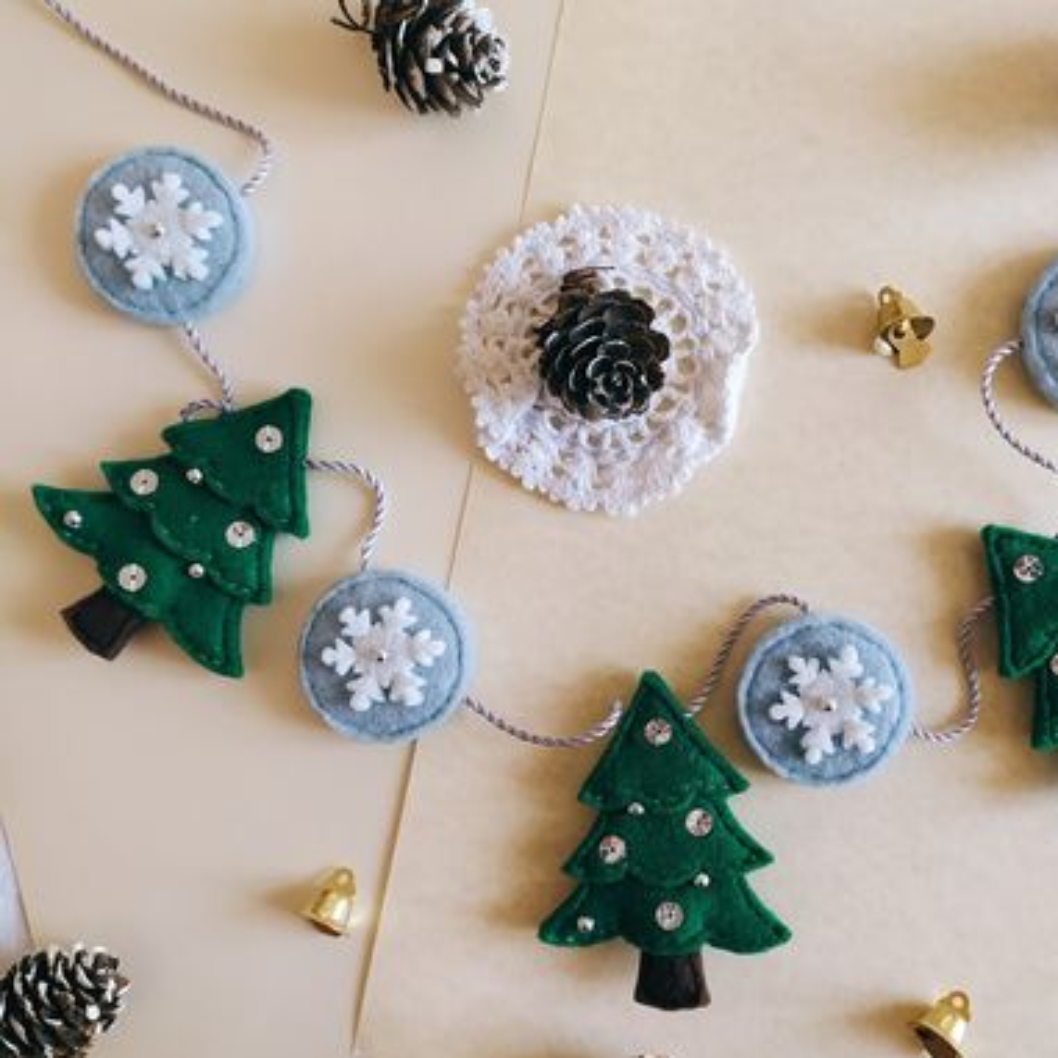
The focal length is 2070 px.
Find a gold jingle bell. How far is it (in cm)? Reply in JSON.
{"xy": [903, 329], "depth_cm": 55.9}
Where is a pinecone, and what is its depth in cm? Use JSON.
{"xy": [601, 351], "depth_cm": 53.5}
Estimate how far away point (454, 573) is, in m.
0.576
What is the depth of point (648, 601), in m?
0.570
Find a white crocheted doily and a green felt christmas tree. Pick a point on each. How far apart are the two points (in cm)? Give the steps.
White crocheted doily: pixel (690, 367), depth ≈ 56.6 cm
Green felt christmas tree: pixel (665, 856), depth ≈ 55.5 cm
Offset across the image ≈ 13.2 cm
Depth offset = 56.6 − 55.5 = 1.1 cm
Straight-line distance = √(offset across the image² + depth offset²) = √(13.2² + 1.1²) = 13.2 cm
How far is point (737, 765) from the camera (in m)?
0.570
